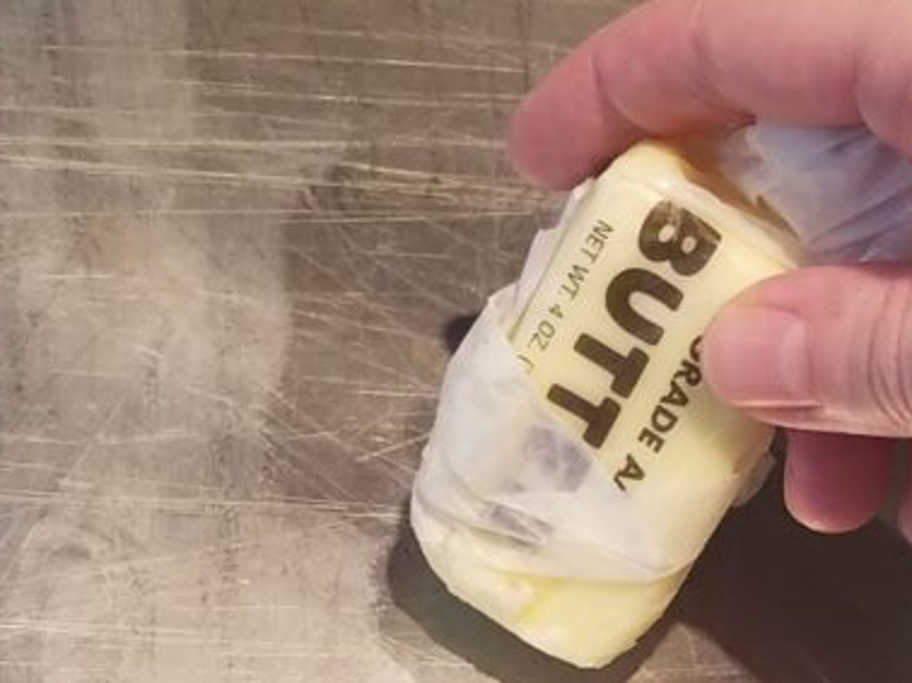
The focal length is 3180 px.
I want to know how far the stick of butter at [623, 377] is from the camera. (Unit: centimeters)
45.5 centimeters
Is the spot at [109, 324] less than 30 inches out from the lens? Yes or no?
yes
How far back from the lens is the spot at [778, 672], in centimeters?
50.4 centimeters
